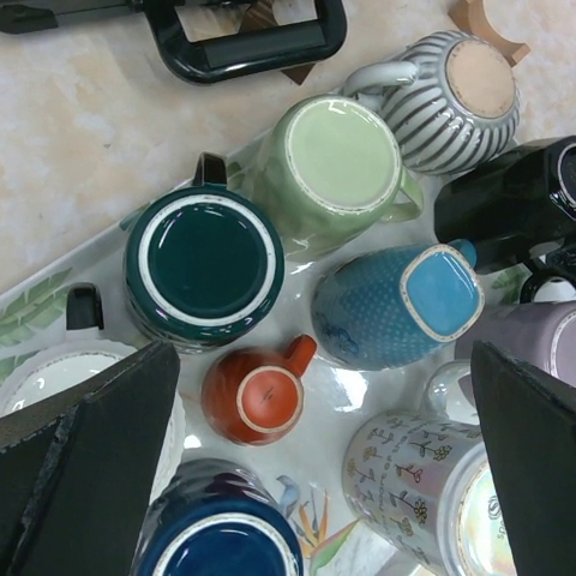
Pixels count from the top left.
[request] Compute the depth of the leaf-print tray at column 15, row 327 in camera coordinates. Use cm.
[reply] Maybe 30.6cm.
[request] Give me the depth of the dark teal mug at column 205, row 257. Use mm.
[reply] 266mm or so.
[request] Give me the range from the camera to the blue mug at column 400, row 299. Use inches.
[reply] 11.2in, roughly.
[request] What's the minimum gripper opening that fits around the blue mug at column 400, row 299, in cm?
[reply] I'd estimate 6.9cm.
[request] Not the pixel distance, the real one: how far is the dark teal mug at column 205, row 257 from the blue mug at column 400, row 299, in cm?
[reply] Best guess: 10.6cm.
